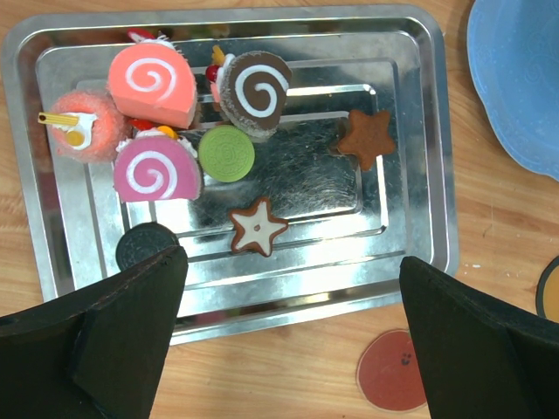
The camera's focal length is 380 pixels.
Input: Does the black disc at (149, 237) lie within pixel columns 0 to width / 2?
Output: yes
Input: Would a robot that believes the brown star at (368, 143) is further left than the black disc at (149, 237) in this view be mistaken?
Output: yes
Input: Measuring the brown star's sideways offset from the gripper along the camera's left-to-right axis, is it negative or positive?
Output: positive
Input: From the camera's view, which side of the green disc at (226, 147), left or right, is farther from the gripper?
Output: left
Input: If this photo were flipped upside down, would the brown star appear below the black disc at (149, 237)?
Output: yes
Input: If the photo is revealed on screen with an upward wipe, which of the black disc at (149, 237) or the green disc at (226, 147) shows up first?
Output: the black disc
